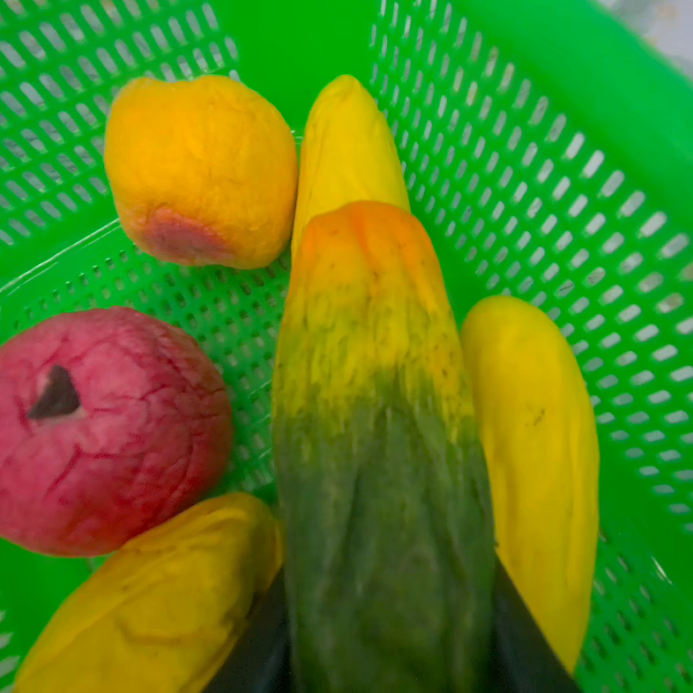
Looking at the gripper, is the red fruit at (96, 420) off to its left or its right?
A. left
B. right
A. left
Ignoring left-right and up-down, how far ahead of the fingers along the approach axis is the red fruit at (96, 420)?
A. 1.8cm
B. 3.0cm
A. 1.8cm
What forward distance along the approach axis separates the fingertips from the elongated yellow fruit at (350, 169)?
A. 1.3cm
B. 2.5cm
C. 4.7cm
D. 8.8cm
D. 8.8cm
